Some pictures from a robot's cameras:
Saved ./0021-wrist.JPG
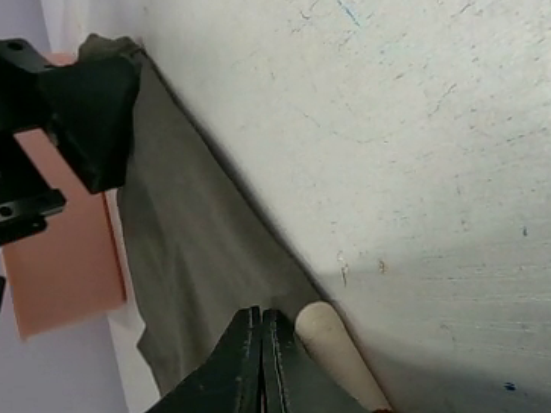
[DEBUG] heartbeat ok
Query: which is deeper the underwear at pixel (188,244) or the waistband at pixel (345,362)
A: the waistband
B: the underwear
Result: B
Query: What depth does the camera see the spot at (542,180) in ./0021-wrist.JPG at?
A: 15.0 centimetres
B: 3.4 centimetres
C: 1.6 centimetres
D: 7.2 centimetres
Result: D
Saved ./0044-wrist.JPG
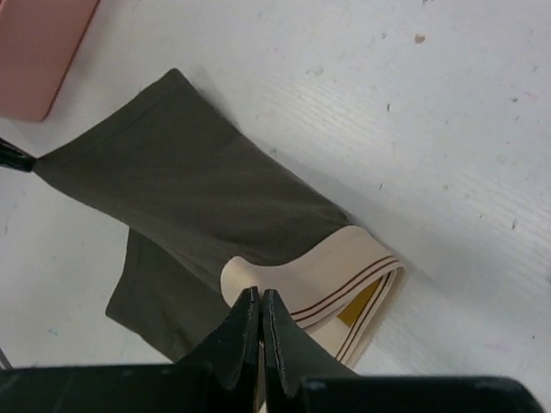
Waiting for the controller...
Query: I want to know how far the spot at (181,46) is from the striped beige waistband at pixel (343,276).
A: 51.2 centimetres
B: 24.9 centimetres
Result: B
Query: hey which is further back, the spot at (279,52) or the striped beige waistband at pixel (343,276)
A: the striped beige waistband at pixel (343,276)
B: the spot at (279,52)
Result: B
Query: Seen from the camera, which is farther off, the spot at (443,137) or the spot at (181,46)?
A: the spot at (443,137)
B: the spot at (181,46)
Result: B
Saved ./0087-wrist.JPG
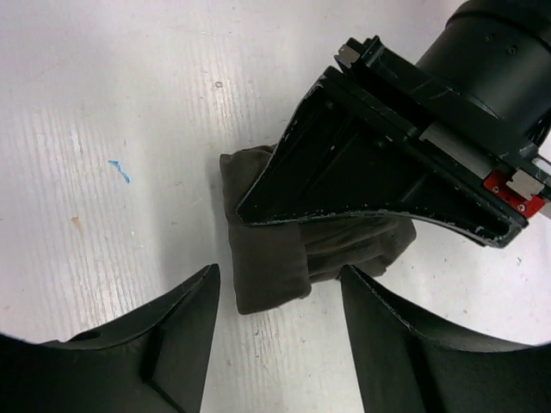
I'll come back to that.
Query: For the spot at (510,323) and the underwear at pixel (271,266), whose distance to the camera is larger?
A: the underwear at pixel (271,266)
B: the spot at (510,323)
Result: B
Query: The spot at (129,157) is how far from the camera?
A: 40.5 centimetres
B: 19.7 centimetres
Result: B
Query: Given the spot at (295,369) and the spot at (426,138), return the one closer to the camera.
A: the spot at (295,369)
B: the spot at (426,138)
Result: B
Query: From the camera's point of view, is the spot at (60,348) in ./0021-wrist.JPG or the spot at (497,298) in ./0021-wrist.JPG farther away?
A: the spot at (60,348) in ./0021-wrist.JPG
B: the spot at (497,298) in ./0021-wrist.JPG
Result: A
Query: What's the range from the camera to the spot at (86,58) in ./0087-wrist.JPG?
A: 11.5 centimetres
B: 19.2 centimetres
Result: B
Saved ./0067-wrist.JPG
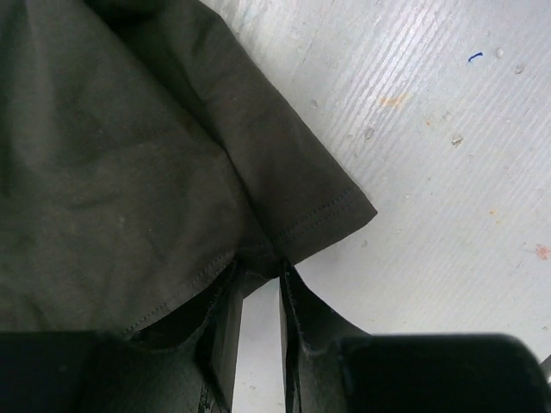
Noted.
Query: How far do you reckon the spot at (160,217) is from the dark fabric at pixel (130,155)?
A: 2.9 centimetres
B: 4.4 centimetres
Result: A
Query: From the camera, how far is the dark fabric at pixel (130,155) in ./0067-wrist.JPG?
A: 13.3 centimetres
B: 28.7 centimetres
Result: A
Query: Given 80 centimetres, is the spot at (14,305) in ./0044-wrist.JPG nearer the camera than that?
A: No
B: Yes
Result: B
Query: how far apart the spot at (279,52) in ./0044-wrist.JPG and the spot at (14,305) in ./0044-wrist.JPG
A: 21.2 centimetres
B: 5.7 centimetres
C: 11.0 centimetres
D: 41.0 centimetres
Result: D
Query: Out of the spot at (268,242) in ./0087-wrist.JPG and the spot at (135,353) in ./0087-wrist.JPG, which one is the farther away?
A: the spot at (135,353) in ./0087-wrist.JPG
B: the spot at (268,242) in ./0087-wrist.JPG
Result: B
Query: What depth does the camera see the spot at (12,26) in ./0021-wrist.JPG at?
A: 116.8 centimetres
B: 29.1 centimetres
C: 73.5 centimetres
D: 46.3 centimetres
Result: C
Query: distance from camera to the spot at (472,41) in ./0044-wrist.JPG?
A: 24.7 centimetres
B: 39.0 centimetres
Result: A
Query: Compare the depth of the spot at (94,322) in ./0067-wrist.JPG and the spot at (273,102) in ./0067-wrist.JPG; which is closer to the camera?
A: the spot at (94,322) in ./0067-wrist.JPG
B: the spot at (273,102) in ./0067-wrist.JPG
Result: B
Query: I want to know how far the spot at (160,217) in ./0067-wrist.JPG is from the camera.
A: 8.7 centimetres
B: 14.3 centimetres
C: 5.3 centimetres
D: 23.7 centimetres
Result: B
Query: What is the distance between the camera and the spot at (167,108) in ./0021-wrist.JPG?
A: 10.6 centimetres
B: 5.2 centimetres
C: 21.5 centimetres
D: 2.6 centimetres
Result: C
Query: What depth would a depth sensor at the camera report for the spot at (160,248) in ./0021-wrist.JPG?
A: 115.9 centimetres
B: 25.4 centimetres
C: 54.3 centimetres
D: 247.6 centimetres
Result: B
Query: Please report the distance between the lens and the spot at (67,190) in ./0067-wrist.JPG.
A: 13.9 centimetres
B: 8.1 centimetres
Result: A
